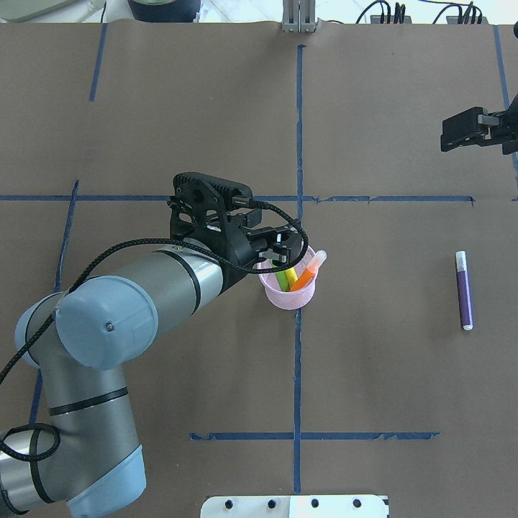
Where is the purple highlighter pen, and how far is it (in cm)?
(465, 296), 82.8 cm
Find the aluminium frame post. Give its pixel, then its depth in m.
(298, 16), 0.993 m
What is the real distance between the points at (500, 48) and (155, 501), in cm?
103.1
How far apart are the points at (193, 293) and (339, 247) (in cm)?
41.2
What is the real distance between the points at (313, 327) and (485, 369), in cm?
28.0
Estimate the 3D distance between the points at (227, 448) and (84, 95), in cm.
71.3
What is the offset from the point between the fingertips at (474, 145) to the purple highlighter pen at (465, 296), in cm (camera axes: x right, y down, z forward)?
4.3, 20.9, 17.5
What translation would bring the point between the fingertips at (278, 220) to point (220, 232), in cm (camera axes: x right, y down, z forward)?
-5.0, 2.5, -17.3
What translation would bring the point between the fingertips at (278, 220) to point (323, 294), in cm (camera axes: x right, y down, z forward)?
6.5, 11.2, 13.5
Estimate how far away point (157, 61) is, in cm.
99.9
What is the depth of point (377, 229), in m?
0.880
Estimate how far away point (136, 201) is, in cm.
89.3
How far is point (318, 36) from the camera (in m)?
1.026
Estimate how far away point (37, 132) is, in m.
0.939
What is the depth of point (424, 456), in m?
0.749
